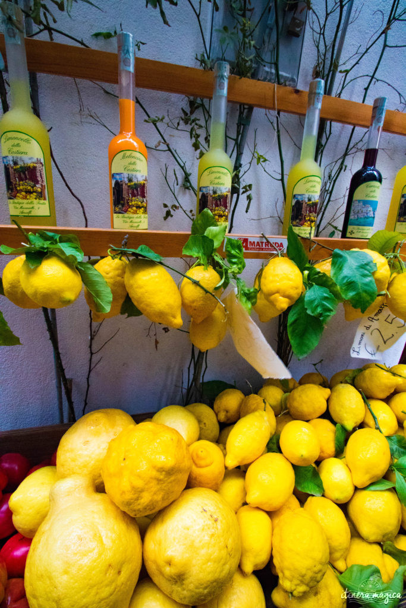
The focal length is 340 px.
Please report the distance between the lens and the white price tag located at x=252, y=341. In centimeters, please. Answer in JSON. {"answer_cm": 49.6}
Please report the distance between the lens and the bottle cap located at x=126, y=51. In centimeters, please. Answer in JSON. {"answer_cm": 50.2}
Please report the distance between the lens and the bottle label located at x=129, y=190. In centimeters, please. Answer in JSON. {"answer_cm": 51.2}
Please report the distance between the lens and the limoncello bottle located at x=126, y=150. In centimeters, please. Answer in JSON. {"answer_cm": 50.6}
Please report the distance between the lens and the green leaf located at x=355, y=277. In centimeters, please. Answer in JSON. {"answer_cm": 51.7}
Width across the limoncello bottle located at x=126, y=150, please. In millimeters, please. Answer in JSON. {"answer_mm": 56}
